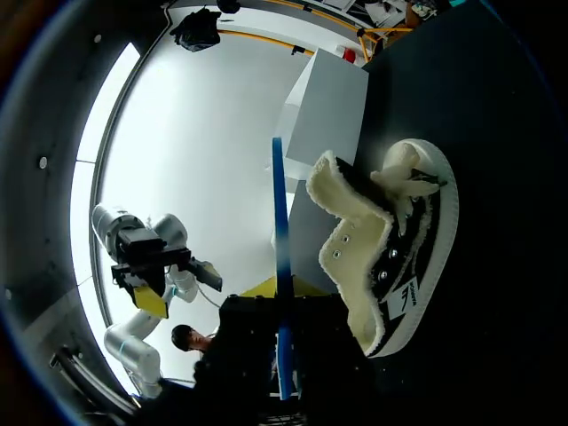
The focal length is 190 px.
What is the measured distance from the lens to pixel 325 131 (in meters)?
0.336

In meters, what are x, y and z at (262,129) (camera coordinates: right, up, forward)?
(-0.198, 0.702, 1.481)

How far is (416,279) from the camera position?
126 millimetres

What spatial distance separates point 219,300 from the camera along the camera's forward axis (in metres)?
1.559

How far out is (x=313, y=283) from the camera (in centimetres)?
40.9

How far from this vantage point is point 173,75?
121.4 cm

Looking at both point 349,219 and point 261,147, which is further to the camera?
point 261,147

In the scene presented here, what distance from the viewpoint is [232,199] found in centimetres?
148.9

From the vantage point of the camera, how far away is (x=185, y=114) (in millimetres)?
1308

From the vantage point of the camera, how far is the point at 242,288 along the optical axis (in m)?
1.585

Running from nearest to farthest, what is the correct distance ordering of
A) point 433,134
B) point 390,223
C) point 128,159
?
point 390,223, point 433,134, point 128,159

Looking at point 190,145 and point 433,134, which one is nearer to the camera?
point 433,134

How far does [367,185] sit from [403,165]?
49 mm

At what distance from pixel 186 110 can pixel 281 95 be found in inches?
34.23

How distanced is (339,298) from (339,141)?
0.327m

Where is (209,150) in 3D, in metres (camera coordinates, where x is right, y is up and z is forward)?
(-0.626, 0.505, 1.403)

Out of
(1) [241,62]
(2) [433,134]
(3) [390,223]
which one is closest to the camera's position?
(3) [390,223]

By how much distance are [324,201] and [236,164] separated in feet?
4.625

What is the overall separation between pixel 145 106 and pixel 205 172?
39.04 inches

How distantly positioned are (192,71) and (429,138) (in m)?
1.974

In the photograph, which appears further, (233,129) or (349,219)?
(233,129)

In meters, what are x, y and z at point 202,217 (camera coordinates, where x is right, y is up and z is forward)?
(-0.683, -0.054, 1.442)

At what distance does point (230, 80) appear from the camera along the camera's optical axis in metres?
1.353
